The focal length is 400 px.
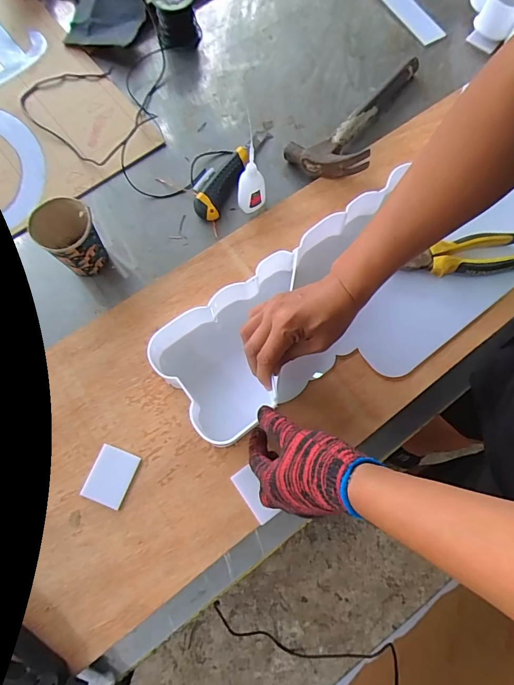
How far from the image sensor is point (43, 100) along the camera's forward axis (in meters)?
0.670

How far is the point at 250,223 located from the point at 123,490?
39.3 centimetres

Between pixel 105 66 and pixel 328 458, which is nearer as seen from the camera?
pixel 328 458

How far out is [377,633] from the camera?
1.081 meters

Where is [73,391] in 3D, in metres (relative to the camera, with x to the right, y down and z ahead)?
(-0.235, 0.063, 0.514)

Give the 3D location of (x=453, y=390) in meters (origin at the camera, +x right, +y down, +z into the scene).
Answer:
(0.257, 0.063, 0.525)

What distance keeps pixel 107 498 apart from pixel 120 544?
0.173 feet

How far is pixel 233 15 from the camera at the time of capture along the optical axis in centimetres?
73.7

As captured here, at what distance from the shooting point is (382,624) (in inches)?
42.87

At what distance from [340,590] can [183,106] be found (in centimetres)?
122.3

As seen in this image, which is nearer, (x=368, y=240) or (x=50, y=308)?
(x=368, y=240)

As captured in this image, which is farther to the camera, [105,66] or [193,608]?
[105,66]

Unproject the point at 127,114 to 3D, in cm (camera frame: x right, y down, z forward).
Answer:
(-21.4, -37.7, 66.1)

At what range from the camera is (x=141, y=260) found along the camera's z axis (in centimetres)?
58.4

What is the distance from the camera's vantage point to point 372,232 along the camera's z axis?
399 millimetres

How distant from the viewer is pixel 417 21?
0.732 metres

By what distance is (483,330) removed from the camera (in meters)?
0.538

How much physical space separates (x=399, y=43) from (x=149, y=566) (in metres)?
0.916

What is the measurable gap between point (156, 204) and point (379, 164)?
13.84 inches

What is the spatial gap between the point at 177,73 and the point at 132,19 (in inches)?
4.48

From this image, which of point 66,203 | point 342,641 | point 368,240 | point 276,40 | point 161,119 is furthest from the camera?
point 342,641

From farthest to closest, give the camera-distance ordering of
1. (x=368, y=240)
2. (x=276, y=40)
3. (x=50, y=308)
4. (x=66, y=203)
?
(x=276, y=40)
(x=50, y=308)
(x=66, y=203)
(x=368, y=240)

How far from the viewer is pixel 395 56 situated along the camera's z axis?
70.6cm
